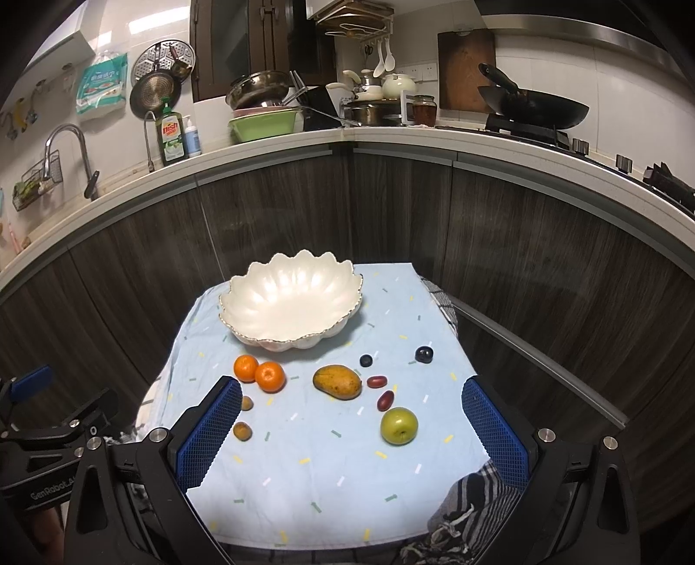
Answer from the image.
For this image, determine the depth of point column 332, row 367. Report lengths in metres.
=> Approximately 0.395 m.
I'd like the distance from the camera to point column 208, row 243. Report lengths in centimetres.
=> Approximately 62.4 cm.
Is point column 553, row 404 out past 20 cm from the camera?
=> Yes.
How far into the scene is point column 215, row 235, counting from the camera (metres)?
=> Approximately 0.627 m.
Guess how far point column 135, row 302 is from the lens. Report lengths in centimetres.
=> Approximately 55.3 cm.
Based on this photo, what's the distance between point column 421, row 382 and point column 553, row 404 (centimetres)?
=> Approximately 38.0 cm.
